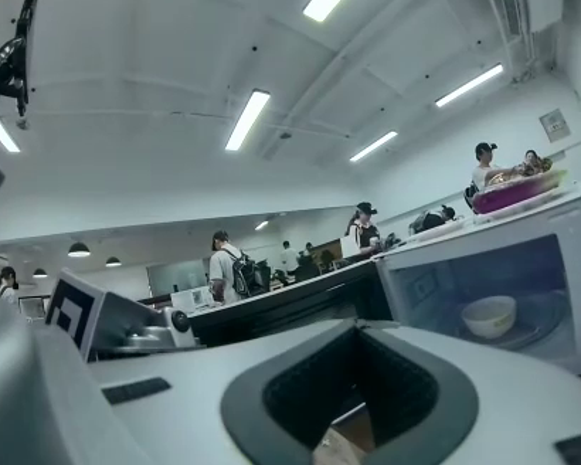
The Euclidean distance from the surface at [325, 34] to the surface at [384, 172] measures 3.47 metres.
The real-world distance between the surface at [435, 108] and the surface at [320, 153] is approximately 2.82 metres.
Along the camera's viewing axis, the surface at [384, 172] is 4.77 metres out.
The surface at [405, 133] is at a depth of 4.01 metres.
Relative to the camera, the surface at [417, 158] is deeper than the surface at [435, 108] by 0.81 metres.
